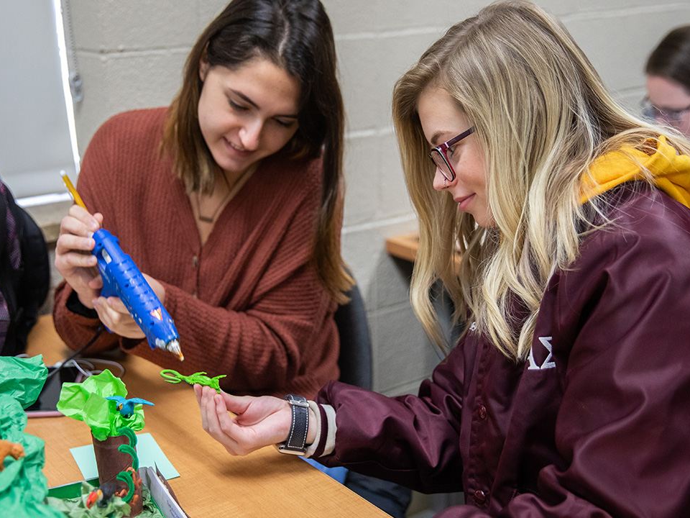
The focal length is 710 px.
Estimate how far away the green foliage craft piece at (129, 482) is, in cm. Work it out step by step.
Opposite edges: (124, 470), (127, 502)
Actual size: about 3.5 cm
Size in pixels = sqrt((127 - 124)^2 + (502 - 470)^2) = 32 px
Depth = focal length * actual size / size in pixels = 710 * 3.5 / 32 = 77.7 cm
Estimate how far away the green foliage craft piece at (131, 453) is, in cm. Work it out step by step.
Opposite edges: (119, 445), (137, 469)
Actual size: about 3.5 cm
Size in pixels = sqrt((137 - 119)^2 + (469 - 445)^2) = 30 px
Depth = focal length * actual size / size in pixels = 710 * 3.5 / 30 = 82.8 cm
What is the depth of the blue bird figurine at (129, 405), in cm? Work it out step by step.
Opposite edges: (106, 399), (153, 403)
Actual size: about 5.4 cm
Size in pixels = sqrt((153 - 106)^2 + (403 - 399)^2) = 47 px
Depth = focal length * actual size / size in pixels = 710 * 5.4 / 47 = 81.6 cm
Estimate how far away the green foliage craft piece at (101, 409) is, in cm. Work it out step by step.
Opposite edges: (58, 409), (125, 386)
Actual size: about 8.1 cm
Size in pixels = sqrt((125 - 58)^2 + (409 - 386)^2) = 71 px
Depth = focal length * actual size / size in pixels = 710 * 8.1 / 71 = 81.0 cm
